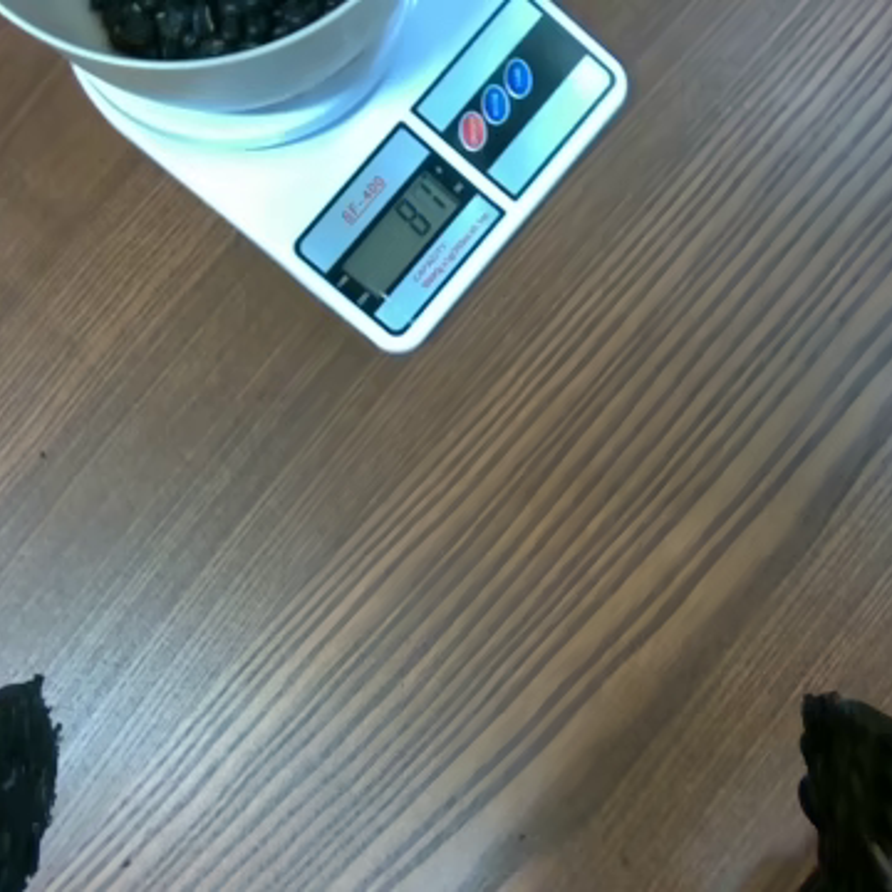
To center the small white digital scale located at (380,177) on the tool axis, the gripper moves 0.026 meters to the left and 0.029 meters up.
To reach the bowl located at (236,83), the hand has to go left.
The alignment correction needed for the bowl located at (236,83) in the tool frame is 0.067 meters to the left and 0.064 meters up.
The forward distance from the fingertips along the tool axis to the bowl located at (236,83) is 0.210 meters.
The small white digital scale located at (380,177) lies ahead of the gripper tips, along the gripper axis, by 0.261 meters.
